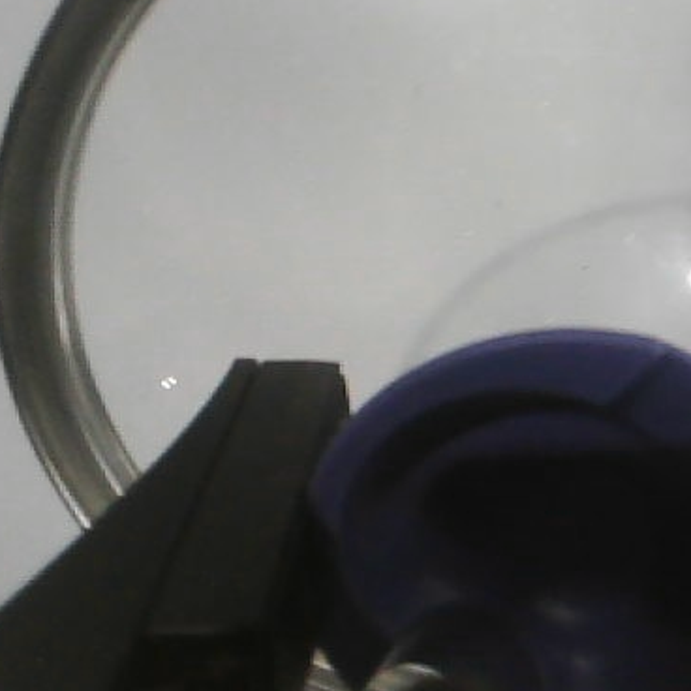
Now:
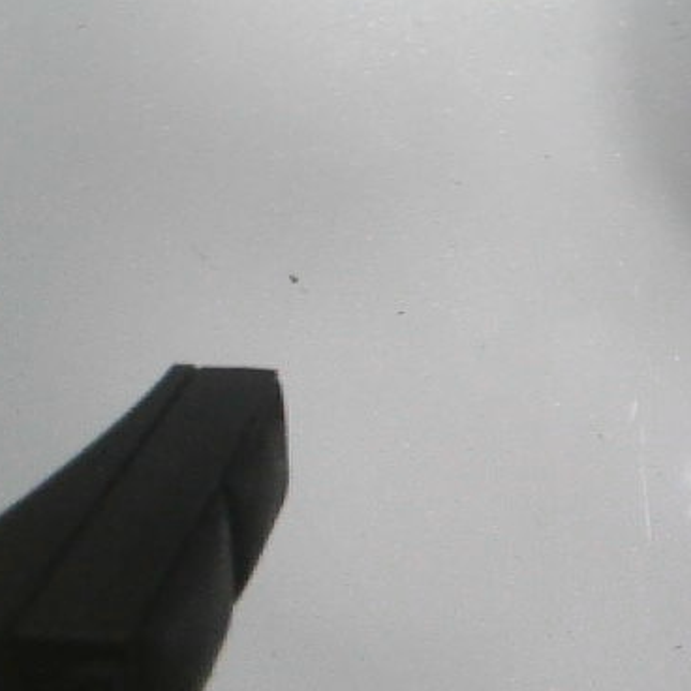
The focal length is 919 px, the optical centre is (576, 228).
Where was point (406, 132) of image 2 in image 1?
[396, 237]
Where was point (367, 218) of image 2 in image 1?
[351, 347]
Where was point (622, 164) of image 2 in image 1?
[678, 275]
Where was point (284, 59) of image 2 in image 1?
[227, 142]
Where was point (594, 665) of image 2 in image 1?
out of view
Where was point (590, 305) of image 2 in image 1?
hidden
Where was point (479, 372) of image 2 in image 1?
hidden
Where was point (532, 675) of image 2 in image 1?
out of view
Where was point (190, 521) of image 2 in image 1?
on the gripper
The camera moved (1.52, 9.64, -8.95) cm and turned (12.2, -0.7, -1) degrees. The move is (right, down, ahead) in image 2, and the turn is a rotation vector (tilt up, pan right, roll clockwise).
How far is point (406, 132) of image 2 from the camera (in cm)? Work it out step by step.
In image 1: (396, 237)
Lens distortion: small
With the camera's turn undone = (396, 237) rotated by (-12.2, 0.7, 1) degrees = (401, 433)
Disparity in y = 433 − 132 = 301 px
Pixels from centre = 433 − 228 = 205 px
Depth = (focal length × move down − pixels from centre × move ahead) / disparity = (919 × 9.64 − 205 × (-8.95)) / 301 = (8859.16 − (-1834.75)) / 301 = 10693.91 / 301 = 35.5 cm
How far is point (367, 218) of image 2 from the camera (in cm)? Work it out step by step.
In image 1: (351, 347)
Lens distortion: small
With the camera's turn undone = (351, 347) rotated by (-12.2, 0.7, 1) degrees = (348, 550)
Disparity in y = 550 − 218 = 332 px
Pixels from centre = 550 − 228 = 322 px
Depth = (focal length × move down − pixels from centre × move ahead) / disparity = (919 × 9.64 − 322 × (-8.95)) / 332 = (8859.16 − (-2881.9)) / 332 = 11741.06 / 332 = 35.4 cm
